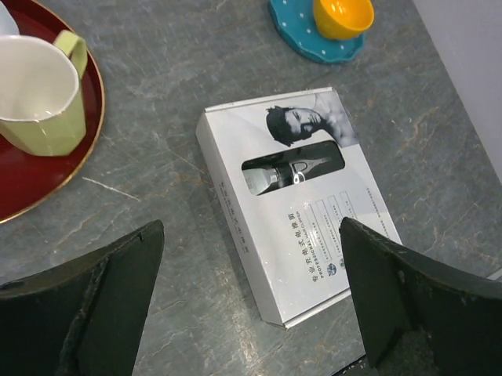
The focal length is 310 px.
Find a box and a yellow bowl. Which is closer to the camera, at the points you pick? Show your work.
Box: at (288, 166), depth ≈ 39.1 cm
Yellow bowl: at (332, 23), depth ≈ 49.9 cm
Comparison: 39.1 < 49.9
Closer: box
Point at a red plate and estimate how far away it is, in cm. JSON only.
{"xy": [30, 178], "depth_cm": 33.1}
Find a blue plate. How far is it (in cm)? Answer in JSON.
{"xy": [292, 15], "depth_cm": 54.2}
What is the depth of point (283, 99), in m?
0.42
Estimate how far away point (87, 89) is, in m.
0.38
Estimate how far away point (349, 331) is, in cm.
42.7
